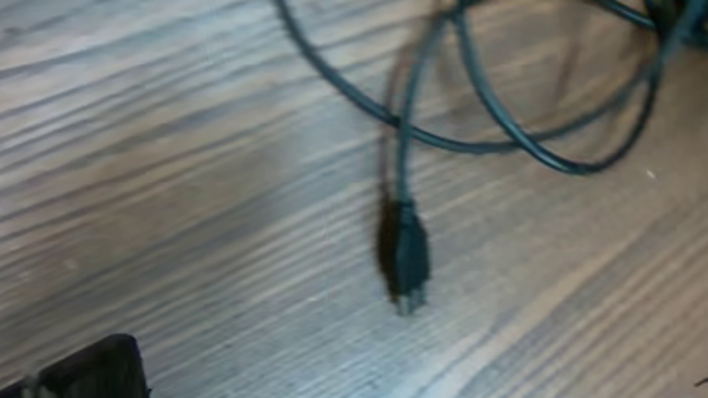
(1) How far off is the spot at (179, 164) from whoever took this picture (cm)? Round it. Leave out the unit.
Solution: 21
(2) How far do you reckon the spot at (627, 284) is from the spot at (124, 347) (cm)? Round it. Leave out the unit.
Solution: 23
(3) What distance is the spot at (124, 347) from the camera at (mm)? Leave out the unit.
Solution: 99
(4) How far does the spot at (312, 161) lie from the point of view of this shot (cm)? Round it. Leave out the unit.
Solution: 22
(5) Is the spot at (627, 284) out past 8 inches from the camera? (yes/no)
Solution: yes
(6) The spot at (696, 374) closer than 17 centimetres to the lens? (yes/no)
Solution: no
